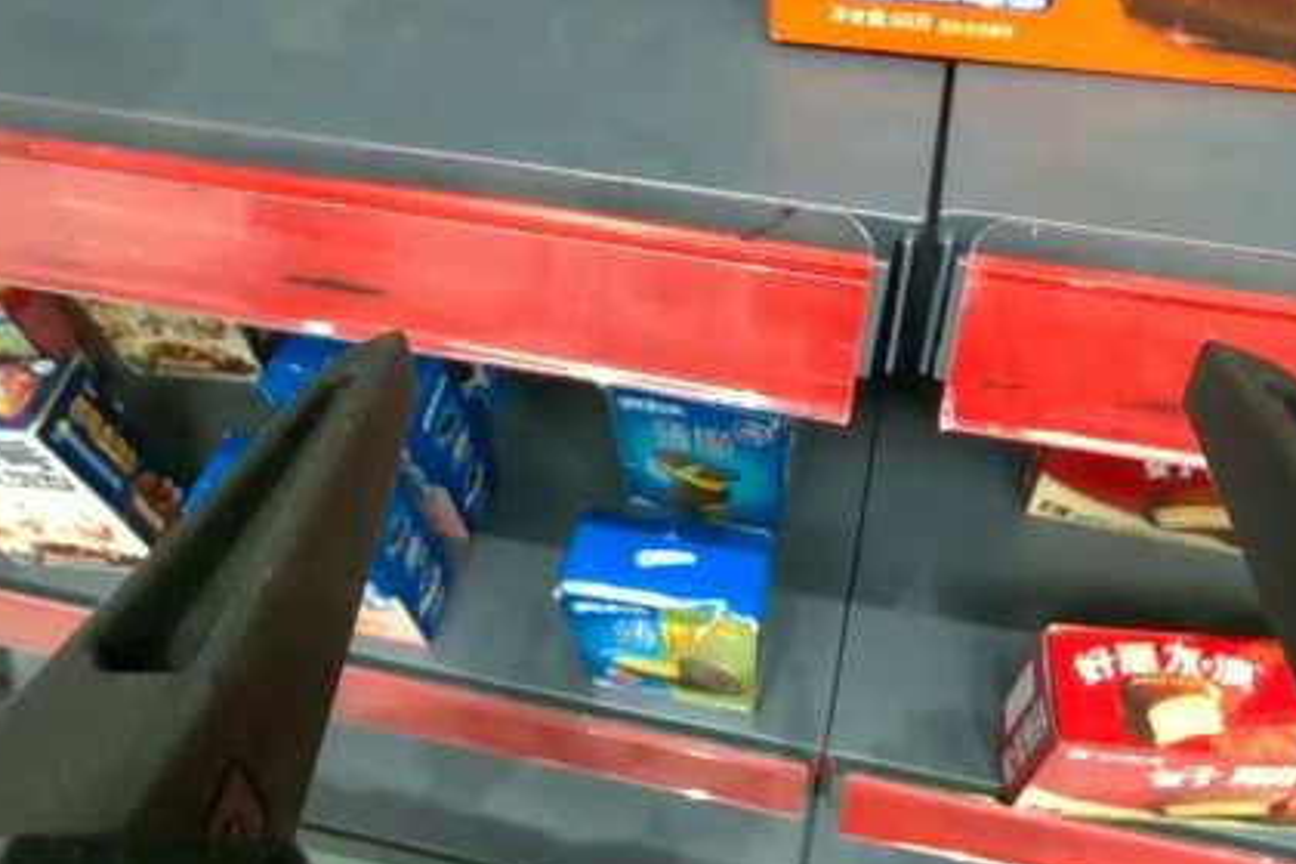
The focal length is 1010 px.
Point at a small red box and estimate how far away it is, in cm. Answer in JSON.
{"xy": [1155, 720], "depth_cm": 45.2}
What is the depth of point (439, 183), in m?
0.236
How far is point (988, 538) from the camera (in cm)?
61.7
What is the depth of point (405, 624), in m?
0.561
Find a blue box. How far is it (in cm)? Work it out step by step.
Location: (661, 590)
Endpoints: (559, 596), (761, 621)
Apparent span = sqrt((761 - 559)**2 + (621 - 596)**2) = 204 px
Real span ~ 9.8 cm
Depth = focal length * real span / apparent span = 1010 * 9.8 / 204 = 48.5 cm
